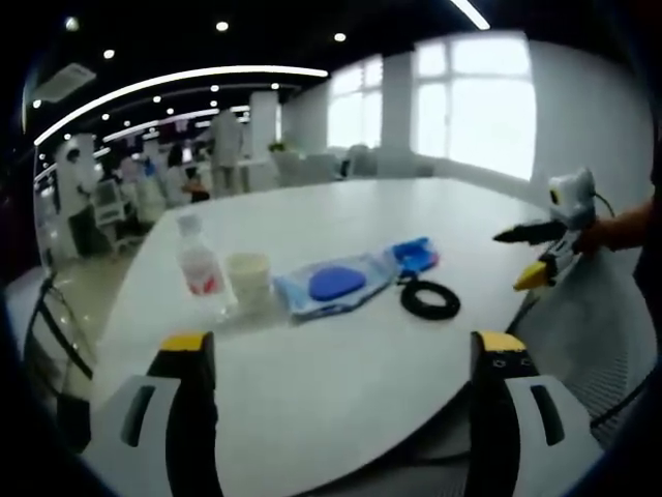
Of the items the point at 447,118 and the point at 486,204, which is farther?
the point at 447,118

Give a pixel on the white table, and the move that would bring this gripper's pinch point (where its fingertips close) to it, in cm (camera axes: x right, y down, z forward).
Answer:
[341,362], offset (0.6, 10.3, 13.0)

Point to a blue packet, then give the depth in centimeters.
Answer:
[416,252], 48.4 centimeters

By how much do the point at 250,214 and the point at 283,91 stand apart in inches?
253.43

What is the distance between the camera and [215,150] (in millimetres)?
2208

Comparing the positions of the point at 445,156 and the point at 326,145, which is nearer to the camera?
the point at 445,156

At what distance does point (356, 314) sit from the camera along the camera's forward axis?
33.8 centimetres

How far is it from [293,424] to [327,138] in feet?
16.336

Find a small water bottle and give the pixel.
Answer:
(201, 267)

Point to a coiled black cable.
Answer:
[430, 299]

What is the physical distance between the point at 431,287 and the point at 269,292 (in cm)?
29.7

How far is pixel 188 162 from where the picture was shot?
8.268ft

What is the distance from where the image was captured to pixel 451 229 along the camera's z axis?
69.2 cm

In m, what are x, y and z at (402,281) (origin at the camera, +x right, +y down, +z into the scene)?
(0.126, 0.073, 0.416)

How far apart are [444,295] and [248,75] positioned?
579.5 centimetres

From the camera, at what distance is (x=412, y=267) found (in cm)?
44.6

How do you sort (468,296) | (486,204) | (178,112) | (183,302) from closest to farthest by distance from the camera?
(183,302) < (468,296) < (486,204) < (178,112)

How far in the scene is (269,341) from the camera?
0.279 meters

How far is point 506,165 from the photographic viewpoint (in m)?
1.799

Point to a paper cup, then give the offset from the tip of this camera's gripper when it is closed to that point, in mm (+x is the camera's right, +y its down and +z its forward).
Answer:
[249,280], offset (-124, 1, 166)

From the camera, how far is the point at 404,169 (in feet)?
5.858

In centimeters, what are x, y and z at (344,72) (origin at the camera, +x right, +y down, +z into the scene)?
(12.5, -349.8, 350.5)
